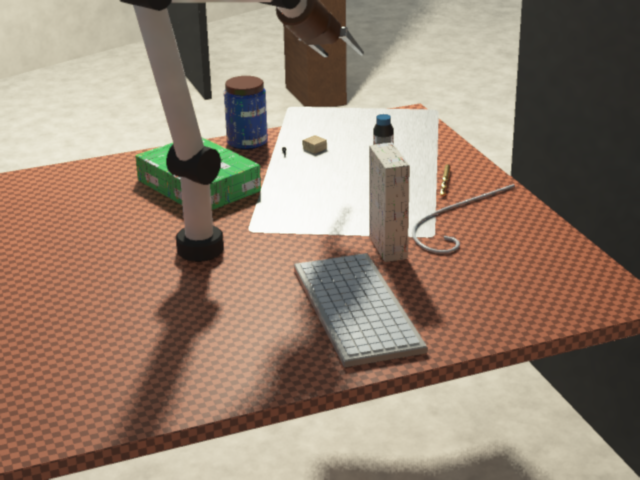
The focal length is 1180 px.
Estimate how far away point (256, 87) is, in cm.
237.8
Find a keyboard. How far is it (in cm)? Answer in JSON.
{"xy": [359, 310], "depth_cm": 185.0}
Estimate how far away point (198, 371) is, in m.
1.739
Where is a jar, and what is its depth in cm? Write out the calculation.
Pixel: (245, 112)
Endpoints: (243, 76), (248, 149)
Span in pixels = √((248 − 243)² + (149 − 76)²) = 73 px
True span ≈ 14.9 cm
Depth = focal length × true span ÷ span in pixels = 1180 × 14.9 ÷ 73 = 240.8 cm
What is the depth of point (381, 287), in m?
1.911
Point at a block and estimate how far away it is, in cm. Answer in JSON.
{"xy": [314, 144], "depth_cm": 239.9}
